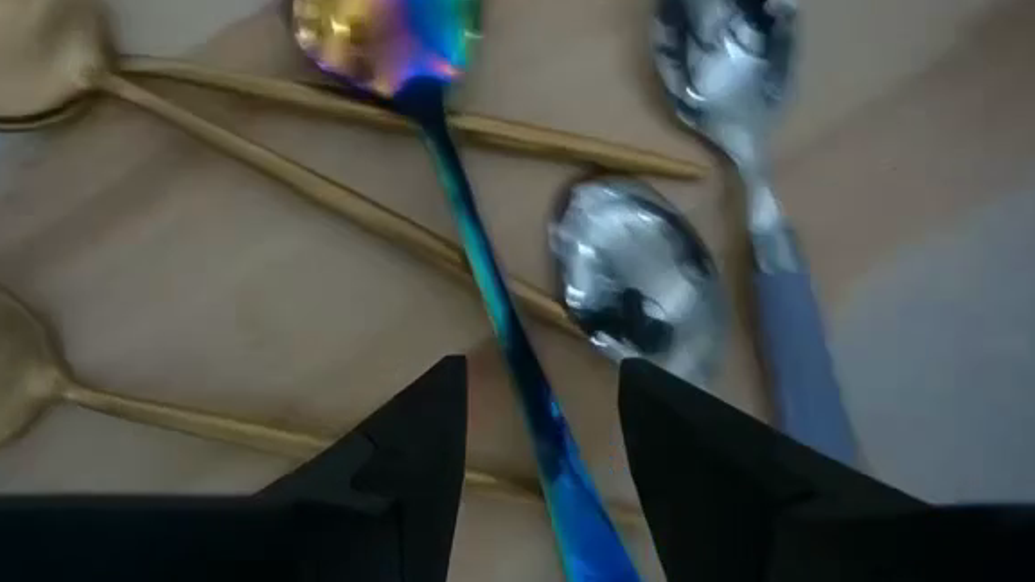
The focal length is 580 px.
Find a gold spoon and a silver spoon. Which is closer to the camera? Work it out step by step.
Gold spoon: at (17, 61), depth ≈ 11.5 cm
Silver spoon: at (640, 282), depth ≈ 13.7 cm
Comparison: 11.5 < 13.7
Answer: gold spoon
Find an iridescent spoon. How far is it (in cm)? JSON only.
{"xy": [383, 9], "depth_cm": 12.1}
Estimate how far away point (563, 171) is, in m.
0.141
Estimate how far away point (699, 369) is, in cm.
14.2
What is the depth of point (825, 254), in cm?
14.8
